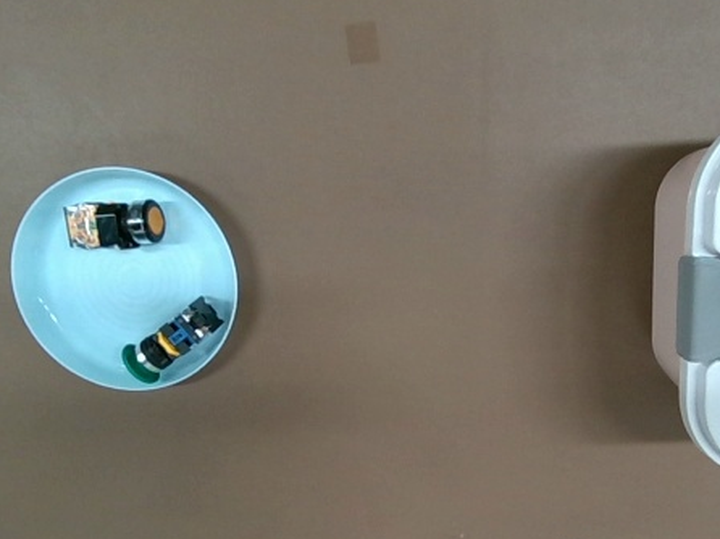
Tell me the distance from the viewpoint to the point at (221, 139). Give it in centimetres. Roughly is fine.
52 cm
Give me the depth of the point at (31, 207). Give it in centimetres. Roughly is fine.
53 cm
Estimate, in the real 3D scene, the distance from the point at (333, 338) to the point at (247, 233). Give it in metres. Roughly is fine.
0.11 m
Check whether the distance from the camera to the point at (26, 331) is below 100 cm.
yes
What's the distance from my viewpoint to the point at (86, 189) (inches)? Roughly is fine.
21 in
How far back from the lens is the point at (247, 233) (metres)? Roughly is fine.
0.53 m
